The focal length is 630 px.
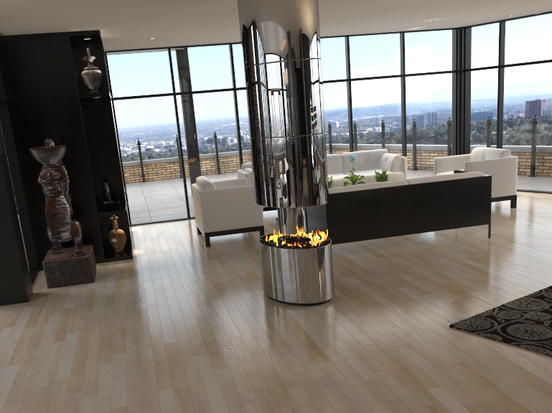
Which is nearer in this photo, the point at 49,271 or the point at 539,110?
the point at 49,271

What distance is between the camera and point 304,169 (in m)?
5.39

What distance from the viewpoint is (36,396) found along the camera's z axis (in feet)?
13.5

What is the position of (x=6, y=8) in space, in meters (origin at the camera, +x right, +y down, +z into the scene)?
(-2.34, -1.70, 5.74)

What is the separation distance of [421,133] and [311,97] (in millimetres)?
6694

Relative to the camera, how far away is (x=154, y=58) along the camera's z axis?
10.4m

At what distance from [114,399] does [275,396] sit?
1062 millimetres

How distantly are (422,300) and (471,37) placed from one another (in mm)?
7206

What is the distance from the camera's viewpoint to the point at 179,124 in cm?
1060

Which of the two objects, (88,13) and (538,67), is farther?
(538,67)

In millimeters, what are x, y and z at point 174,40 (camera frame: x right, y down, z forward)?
(-1457, -2360, 9502)

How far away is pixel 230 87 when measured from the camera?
1072cm

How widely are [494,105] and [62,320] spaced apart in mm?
8291

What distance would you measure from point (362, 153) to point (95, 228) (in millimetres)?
4995

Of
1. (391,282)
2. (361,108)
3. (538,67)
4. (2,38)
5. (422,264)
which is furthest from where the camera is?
(361,108)

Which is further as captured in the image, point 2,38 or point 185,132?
point 185,132

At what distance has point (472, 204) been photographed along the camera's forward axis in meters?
7.53

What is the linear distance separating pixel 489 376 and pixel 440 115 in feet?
27.3

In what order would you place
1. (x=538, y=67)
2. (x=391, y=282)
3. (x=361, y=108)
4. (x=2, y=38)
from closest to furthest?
(x=391, y=282)
(x=2, y=38)
(x=538, y=67)
(x=361, y=108)

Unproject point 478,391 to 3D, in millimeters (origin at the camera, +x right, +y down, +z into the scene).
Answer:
(1220, 1111, 3716)

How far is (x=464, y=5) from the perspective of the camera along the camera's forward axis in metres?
8.41

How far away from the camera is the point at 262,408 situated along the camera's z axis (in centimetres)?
371

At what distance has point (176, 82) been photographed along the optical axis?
10504mm
